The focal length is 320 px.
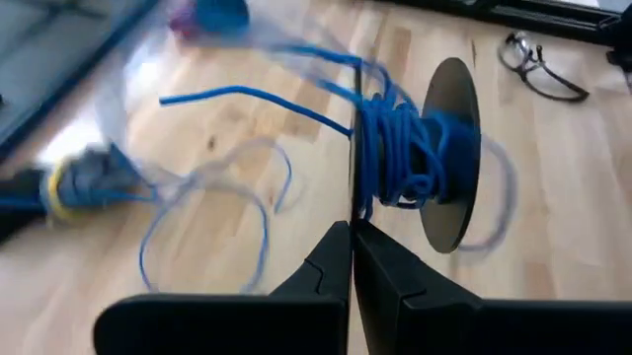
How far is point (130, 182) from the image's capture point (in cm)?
30.9

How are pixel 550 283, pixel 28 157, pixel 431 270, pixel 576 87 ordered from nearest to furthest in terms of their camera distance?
pixel 431 270, pixel 550 283, pixel 28 157, pixel 576 87

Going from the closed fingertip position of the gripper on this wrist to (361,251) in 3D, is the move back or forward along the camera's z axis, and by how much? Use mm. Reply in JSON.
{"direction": "back", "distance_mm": 24}

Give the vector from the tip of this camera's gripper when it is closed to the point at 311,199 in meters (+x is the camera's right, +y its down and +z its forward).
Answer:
(-0.017, 0.002, 0.229)

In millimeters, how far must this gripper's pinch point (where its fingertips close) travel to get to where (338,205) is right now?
227

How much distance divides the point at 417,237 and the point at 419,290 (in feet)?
0.901

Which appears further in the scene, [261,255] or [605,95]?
[605,95]

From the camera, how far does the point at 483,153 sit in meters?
0.380

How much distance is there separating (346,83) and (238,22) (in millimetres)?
196

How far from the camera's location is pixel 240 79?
0.432 m

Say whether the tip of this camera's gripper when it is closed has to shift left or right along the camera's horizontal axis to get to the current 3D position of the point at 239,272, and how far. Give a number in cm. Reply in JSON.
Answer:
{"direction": "left", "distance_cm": 8.3}

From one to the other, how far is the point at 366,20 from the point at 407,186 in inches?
19.20

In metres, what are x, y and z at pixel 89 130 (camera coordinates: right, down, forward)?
(-0.270, -0.059, 0.375)

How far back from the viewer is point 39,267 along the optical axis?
289 millimetres

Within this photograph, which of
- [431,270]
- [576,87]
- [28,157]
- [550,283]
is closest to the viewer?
[431,270]

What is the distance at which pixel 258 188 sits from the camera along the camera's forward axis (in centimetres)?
34.3

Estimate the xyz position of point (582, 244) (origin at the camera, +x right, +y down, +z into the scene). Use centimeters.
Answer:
(27.0, 6.5, 32.3)

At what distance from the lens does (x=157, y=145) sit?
0.368 meters

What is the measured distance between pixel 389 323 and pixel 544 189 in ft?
1.239

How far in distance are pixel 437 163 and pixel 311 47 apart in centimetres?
41.0

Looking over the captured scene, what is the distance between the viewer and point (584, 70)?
46.9cm

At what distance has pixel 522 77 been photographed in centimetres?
44.9

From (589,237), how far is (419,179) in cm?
33.1

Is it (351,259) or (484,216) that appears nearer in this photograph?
(351,259)

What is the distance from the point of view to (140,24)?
0.488 meters

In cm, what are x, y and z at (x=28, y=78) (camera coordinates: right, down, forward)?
(-137.1, -48.2, 149.8)

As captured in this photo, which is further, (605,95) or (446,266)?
(605,95)
